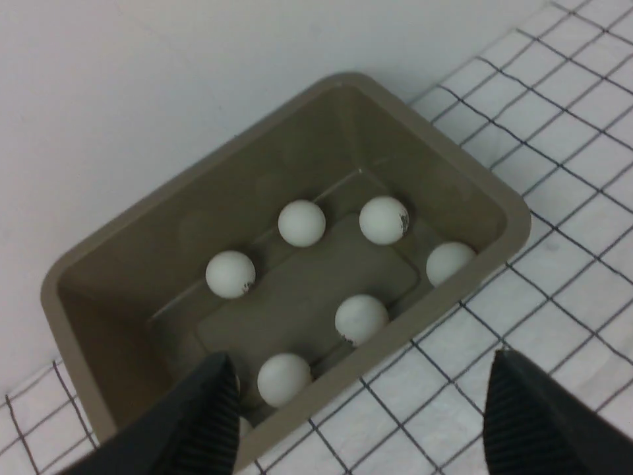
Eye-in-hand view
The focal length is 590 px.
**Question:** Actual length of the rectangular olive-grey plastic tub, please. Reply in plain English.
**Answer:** I'd guess 29.3 cm.

